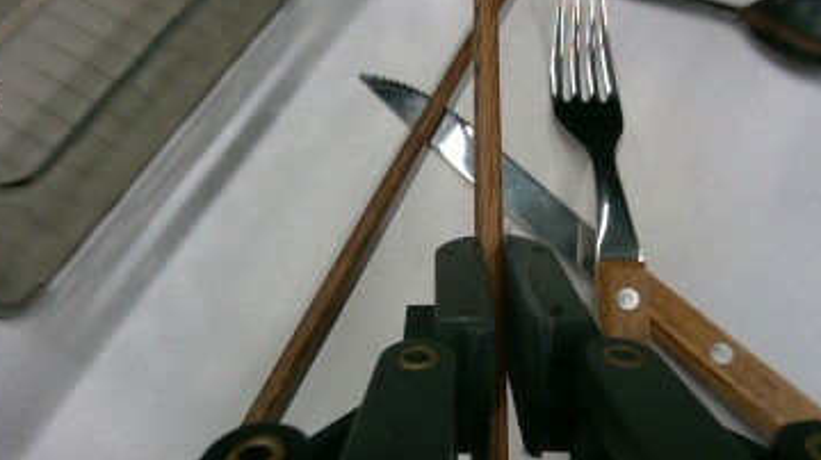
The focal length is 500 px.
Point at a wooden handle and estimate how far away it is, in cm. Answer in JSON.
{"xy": [756, 392], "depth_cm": 13.3}
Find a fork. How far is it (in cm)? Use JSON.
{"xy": [584, 96], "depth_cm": 17.1}
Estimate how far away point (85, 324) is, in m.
0.145
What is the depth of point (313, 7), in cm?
18.1
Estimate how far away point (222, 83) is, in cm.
16.9
